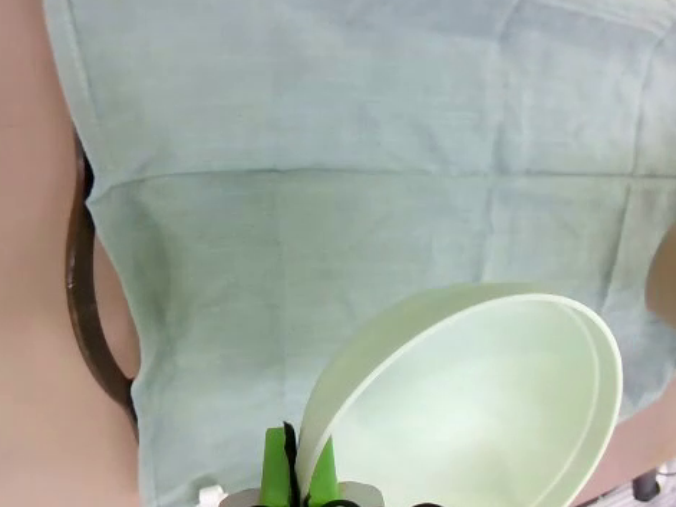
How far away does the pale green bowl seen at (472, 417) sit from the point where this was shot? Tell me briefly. 6.9 inches.
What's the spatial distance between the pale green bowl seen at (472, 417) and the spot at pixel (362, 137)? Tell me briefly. That's roughly 5.2 inches.
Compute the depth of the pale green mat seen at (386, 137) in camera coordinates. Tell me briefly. 9.4 inches or so.
